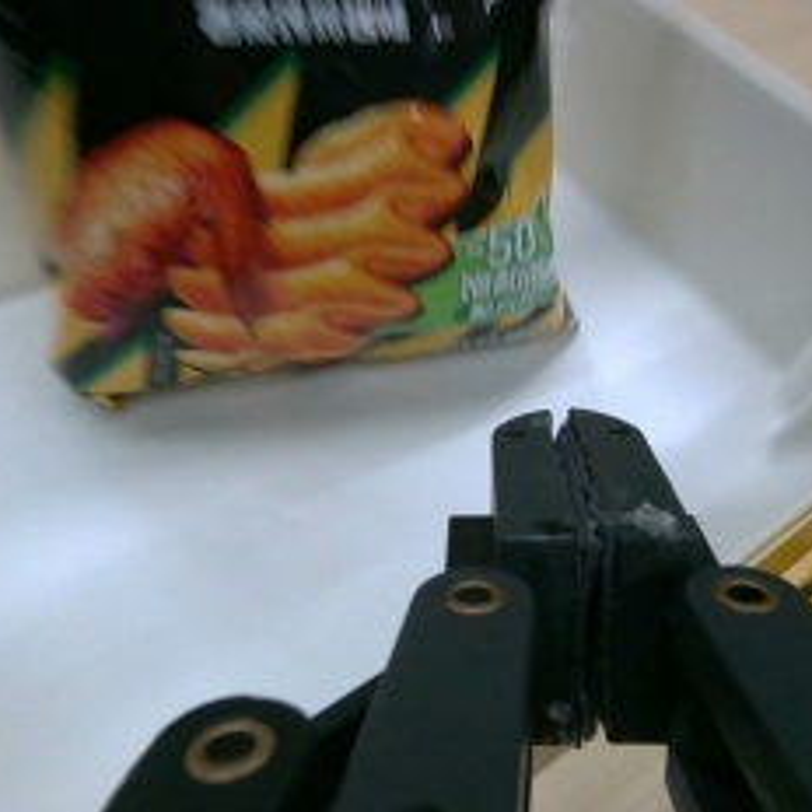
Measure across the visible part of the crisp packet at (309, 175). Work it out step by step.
Actual size: about 12.0 cm
Opposite edges: (31, 203), (550, 151)
Apparent size = sqrt((550 - 31)^2 + (203 - 151)^2) = 522 px
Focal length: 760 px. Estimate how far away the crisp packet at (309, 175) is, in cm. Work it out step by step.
Distance = focal length * actual size / apparent size = 760 * 12.0 / 522 = 17.5 cm
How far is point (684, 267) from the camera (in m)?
0.283
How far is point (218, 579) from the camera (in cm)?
18.7
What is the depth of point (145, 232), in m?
0.162
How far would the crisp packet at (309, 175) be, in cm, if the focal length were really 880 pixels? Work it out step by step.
Distance = focal length * actual size / apparent size = 880 * 12.0 / 522 = 20.2 cm
